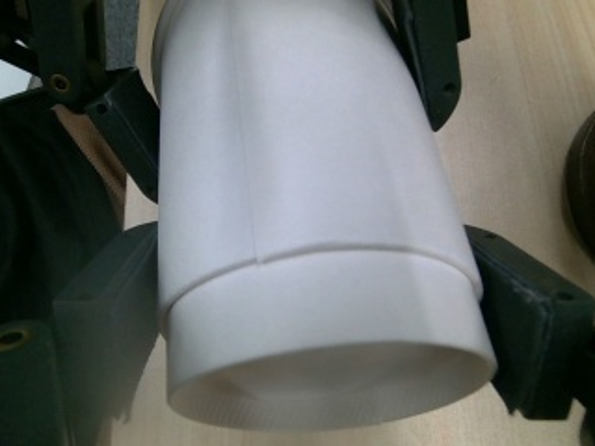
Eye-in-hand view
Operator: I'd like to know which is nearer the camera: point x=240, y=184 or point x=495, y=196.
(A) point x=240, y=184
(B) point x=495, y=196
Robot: (A)
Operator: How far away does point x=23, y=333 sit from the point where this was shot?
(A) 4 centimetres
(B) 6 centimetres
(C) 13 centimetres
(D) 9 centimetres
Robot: (B)
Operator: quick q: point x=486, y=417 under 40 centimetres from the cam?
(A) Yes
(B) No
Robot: (A)
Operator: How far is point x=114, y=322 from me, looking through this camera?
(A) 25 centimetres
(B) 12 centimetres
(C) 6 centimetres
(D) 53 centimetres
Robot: (C)
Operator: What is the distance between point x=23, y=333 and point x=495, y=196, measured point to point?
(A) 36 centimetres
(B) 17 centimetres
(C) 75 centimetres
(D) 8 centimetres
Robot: (B)
